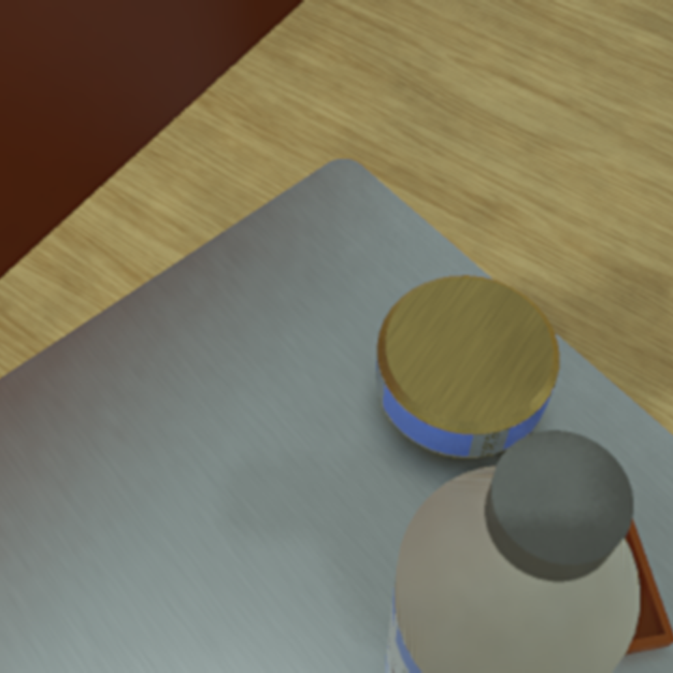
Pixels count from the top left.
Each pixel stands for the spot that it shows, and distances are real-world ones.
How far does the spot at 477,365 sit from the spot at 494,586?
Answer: 20.4 cm
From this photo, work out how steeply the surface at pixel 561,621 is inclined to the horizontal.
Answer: 65°
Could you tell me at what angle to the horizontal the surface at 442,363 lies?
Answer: 0°
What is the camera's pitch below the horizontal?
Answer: 59°
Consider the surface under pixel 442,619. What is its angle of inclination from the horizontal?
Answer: 65°
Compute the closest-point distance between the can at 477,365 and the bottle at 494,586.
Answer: 6.3 cm
